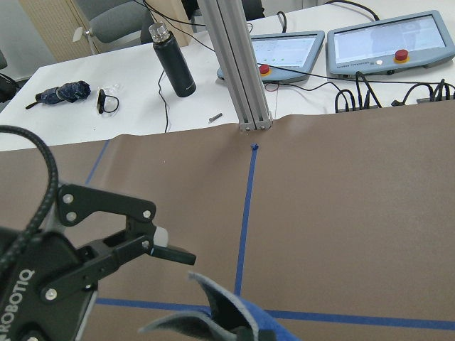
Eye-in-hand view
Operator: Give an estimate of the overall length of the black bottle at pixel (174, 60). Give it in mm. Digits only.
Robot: 233
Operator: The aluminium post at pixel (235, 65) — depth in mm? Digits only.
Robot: 582
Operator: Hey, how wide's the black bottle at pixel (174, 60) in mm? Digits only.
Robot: 68
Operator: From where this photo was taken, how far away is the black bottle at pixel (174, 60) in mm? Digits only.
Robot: 979
